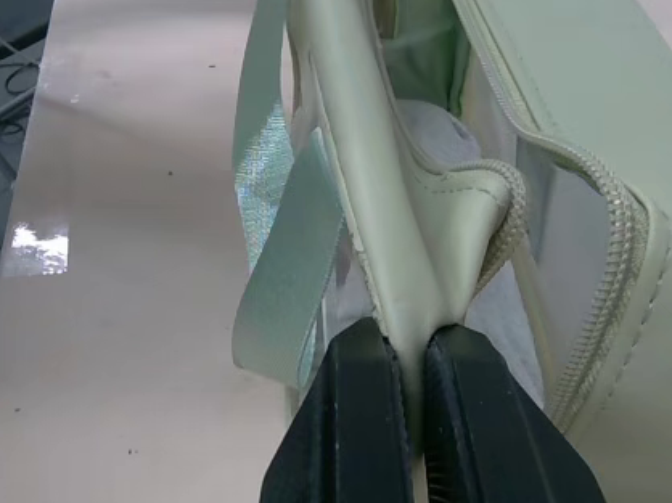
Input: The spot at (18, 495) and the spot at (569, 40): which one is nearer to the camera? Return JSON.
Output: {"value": "spot at (569, 40)"}
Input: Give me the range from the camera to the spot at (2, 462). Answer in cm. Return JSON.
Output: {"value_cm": 22.6}
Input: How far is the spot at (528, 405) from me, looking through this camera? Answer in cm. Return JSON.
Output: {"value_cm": 7.2}
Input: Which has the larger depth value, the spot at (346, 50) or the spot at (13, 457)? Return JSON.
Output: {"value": "spot at (13, 457)"}
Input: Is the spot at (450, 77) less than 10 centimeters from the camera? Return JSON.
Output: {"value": false}
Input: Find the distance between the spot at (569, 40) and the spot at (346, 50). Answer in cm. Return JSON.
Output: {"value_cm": 6.3}
